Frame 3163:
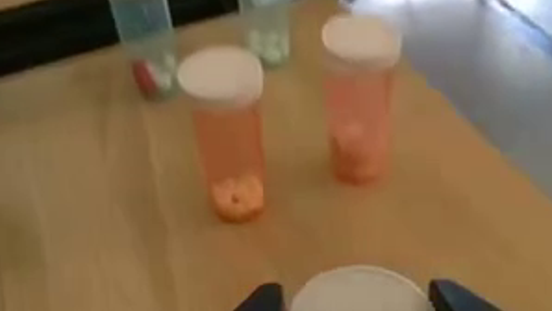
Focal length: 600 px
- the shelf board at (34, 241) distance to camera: 8.9in.
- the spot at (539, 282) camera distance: 7.7in.
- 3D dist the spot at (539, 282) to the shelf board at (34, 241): 7.2in.
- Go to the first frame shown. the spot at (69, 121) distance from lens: 10.9in.
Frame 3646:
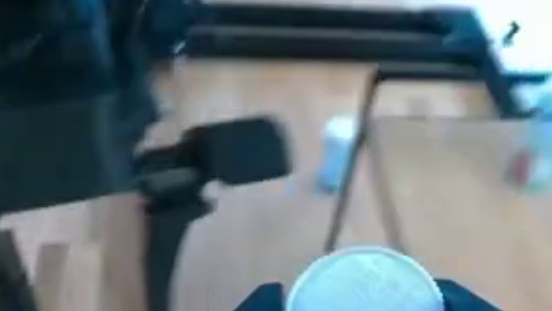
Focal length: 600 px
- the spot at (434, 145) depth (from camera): 13.0in.
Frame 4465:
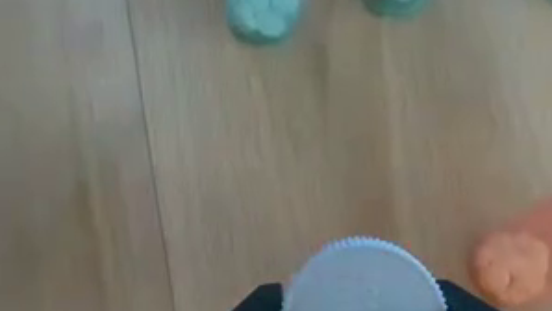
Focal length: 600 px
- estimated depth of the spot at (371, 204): 6.5in.
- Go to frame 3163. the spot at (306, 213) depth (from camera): 8.9in.
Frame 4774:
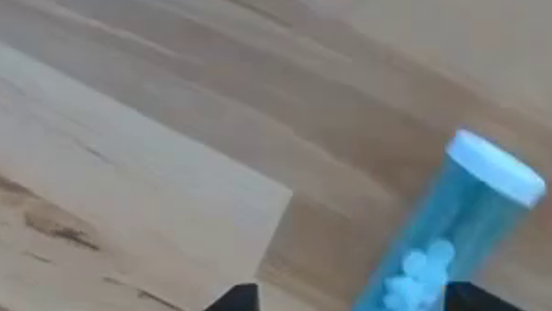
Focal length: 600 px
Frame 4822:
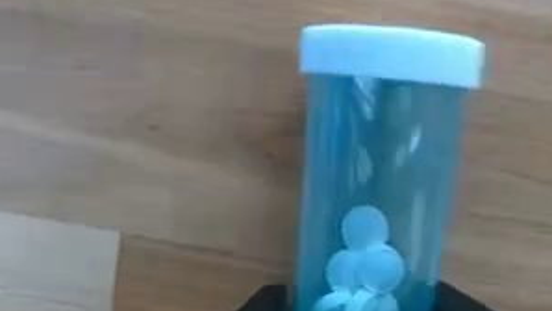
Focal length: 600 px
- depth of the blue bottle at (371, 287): 3.4in.
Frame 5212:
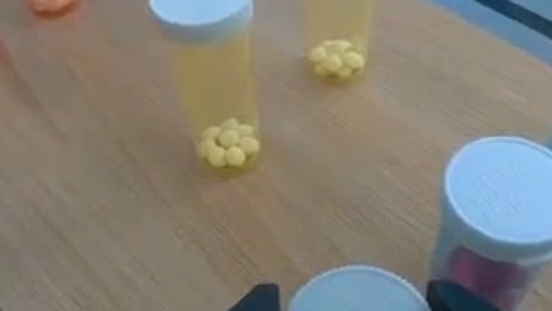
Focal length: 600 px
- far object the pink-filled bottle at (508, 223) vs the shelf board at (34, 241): The shelf board.
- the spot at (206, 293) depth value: 6.7in.
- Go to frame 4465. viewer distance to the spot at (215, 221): 6.3in.
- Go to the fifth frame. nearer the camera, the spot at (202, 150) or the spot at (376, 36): The spot at (376, 36).
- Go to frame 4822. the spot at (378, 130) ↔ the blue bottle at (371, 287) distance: 0.9in.
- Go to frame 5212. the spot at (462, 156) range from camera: 4.5in.
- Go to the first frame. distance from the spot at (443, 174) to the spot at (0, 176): 7.1in.
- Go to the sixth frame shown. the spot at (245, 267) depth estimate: 6.9in.
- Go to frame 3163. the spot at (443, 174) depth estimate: 9.3in.
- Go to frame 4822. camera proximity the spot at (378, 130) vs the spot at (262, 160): The spot at (378, 130).
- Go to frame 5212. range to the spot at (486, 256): 4.2in.
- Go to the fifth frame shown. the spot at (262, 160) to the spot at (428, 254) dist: 1.3in.
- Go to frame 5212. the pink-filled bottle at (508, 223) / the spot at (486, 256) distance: 0.3in.
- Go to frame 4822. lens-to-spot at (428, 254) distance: 3.5in.
